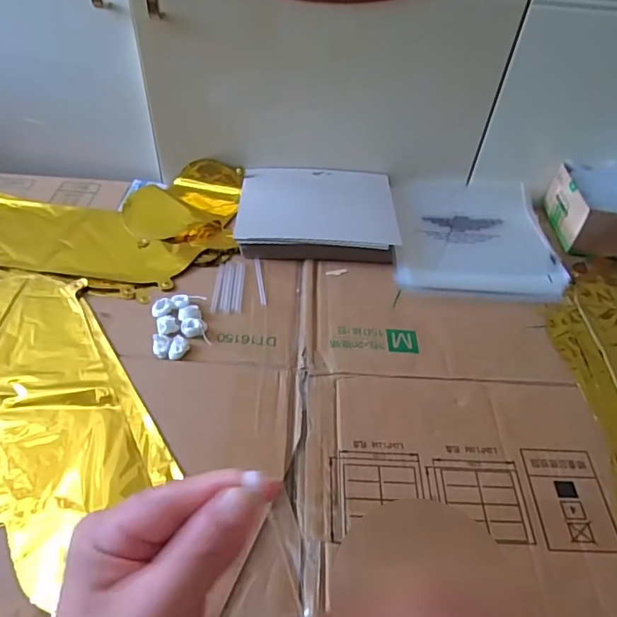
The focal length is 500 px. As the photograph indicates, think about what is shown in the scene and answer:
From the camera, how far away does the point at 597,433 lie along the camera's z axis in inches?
19.35

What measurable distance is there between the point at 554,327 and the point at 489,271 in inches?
4.09

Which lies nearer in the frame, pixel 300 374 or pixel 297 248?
pixel 300 374

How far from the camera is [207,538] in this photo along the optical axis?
0.629 ft

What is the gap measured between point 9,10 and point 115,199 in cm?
43.7

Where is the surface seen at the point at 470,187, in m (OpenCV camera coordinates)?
(0.250, -0.186, 0.765)

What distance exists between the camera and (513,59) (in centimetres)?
63.6

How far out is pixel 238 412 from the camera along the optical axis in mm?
480

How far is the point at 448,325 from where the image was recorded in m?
0.578

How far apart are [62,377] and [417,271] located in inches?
16.57

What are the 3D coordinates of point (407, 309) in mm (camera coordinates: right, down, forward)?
(118, 1, 592)

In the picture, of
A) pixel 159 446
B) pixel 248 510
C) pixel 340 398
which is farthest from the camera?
pixel 340 398

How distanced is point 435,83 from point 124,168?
2.117 ft

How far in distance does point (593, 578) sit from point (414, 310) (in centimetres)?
30.5

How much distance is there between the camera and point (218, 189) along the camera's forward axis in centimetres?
75.2

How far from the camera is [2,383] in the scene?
47.5cm

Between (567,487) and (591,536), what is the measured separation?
4.4 cm

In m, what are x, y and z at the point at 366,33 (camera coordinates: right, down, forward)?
(0.082, -0.387, 0.700)

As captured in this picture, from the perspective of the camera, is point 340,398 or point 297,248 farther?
point 297,248

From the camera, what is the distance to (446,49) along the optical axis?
67.8cm

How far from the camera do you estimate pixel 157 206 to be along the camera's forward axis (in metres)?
0.688

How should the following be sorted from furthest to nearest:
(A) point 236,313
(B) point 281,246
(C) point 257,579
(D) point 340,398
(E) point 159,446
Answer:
1. (B) point 281,246
2. (A) point 236,313
3. (D) point 340,398
4. (E) point 159,446
5. (C) point 257,579

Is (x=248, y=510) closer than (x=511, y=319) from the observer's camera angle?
Yes
